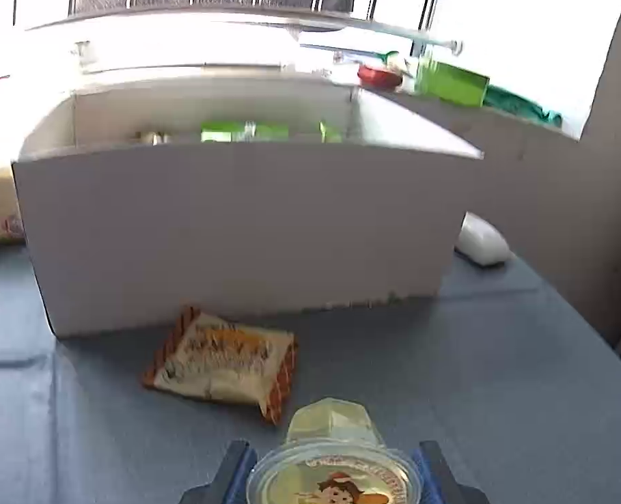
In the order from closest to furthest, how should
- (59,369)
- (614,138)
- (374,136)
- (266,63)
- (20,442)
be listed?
(20,442) → (59,369) → (374,136) → (266,63) → (614,138)

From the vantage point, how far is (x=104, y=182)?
0.647 feet

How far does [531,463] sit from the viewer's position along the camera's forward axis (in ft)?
0.642

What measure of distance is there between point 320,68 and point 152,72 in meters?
0.242

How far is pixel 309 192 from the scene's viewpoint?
239mm

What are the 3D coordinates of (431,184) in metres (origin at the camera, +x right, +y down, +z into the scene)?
(0.076, -0.045, 0.262)

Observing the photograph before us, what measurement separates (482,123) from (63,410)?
0.592 metres

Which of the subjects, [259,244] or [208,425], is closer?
[208,425]

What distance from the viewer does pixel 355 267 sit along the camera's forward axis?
28.0cm

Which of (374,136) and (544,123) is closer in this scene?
(374,136)

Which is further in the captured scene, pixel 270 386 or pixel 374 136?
pixel 374 136

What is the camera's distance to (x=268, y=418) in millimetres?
199

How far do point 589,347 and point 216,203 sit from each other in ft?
1.043

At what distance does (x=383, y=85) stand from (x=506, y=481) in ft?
1.466

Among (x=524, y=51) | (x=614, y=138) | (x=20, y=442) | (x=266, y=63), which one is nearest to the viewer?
(x=20, y=442)

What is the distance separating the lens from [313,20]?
2.662 ft

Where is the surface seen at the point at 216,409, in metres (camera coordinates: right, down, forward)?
(-0.050, 0.081, 0.207)

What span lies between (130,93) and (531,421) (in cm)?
41.8

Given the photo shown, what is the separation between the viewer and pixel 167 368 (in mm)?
217

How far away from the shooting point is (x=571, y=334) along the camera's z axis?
1.024ft

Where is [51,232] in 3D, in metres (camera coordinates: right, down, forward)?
(-0.141, -0.018, 0.199)

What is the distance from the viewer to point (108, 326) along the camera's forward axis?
242mm

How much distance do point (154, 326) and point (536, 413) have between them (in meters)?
0.255
